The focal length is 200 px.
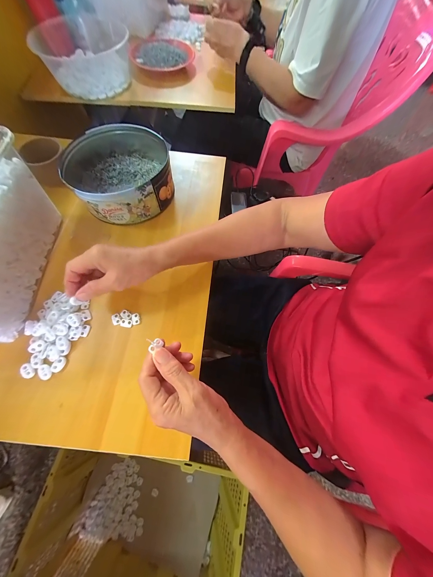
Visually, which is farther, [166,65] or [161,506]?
[161,506]

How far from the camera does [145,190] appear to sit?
34.7cm

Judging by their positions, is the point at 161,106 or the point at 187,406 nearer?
the point at 187,406

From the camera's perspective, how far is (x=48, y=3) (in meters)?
0.54

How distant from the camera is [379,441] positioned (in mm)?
183

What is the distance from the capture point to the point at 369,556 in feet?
0.65

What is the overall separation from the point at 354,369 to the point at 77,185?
58.3cm

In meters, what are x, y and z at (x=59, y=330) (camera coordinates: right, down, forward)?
(-0.240, 0.065, 0.301)

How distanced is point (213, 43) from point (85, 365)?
2.998ft

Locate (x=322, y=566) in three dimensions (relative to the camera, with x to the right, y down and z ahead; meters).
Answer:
(0.108, 0.285, 0.201)

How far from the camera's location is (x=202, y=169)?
1.516 feet

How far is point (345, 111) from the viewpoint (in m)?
0.62

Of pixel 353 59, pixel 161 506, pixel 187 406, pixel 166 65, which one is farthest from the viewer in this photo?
pixel 161 506

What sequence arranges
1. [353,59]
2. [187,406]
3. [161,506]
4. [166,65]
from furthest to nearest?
[161,506], [166,65], [353,59], [187,406]

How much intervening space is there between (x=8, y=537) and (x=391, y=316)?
3.781ft

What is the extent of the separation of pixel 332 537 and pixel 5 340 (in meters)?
0.48

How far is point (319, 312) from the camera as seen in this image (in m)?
0.36

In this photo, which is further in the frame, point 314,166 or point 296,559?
point 314,166

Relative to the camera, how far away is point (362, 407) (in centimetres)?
20.8

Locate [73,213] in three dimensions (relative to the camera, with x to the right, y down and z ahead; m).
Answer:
(-0.290, -0.152, 0.398)

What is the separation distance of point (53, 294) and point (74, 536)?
2.520 ft

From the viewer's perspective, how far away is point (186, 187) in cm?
45.7

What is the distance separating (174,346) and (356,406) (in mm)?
218
